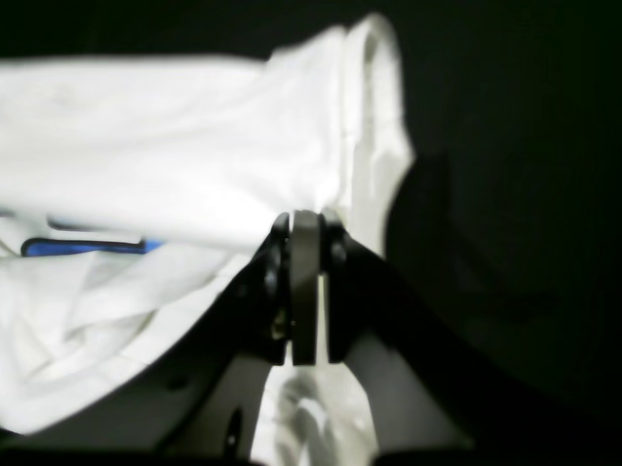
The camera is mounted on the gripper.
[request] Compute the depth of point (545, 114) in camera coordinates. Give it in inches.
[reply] 8.5
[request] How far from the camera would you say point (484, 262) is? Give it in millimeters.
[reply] 212
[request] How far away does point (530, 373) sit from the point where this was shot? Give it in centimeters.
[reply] 21.4
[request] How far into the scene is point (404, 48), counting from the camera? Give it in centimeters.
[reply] 21.3
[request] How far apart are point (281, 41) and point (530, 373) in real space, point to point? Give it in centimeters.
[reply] 25.1
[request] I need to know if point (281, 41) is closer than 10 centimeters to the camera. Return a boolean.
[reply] False
